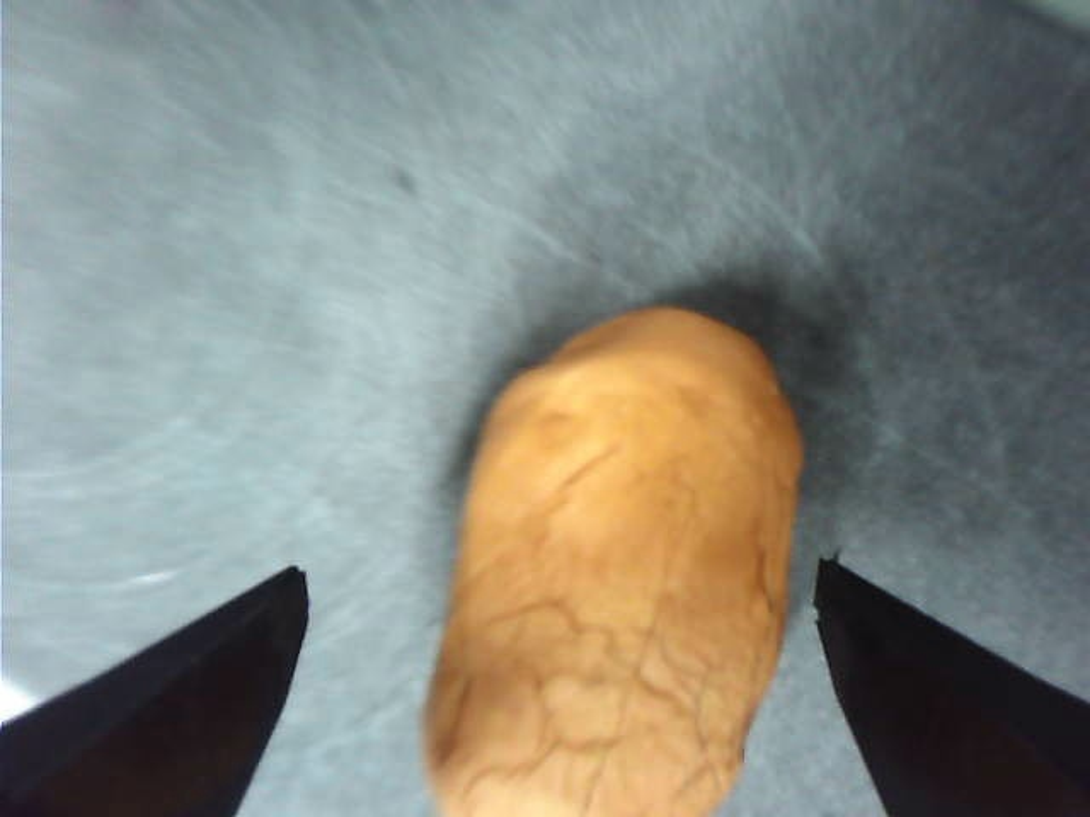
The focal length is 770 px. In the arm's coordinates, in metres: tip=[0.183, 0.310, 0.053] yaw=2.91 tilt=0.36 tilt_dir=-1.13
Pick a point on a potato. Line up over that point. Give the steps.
Potato: pixel (622, 571)
Where the gripper would land: (564, 590)
Gap right in the image: about 0.012 m
Gap up in the image: about 0.010 m
Image right, in the arm's axes = (cos(yaw), sin(yaw)) = (cos(2.91), sin(2.91)) = (-0.973, 0.230)
Image up, in the arm's axes = (-sin(yaw), cos(yaw)) = (-0.230, -0.973)
Move = gap right * image right + gap up * image up = 0.012 * (-0.973, 0.230) + 0.010 * (-0.230, -0.973) = (-0.014, -0.007) m
Target = tip + move = (0.183, 0.310) + (-0.014, -0.007) = (0.169, 0.303) m
Distance to move = sqrt((-0.014)^2 + (-0.007)^2) = 0.016 m
Lined up already (within 0.02 m)? 0.016 < 0.02, so yes
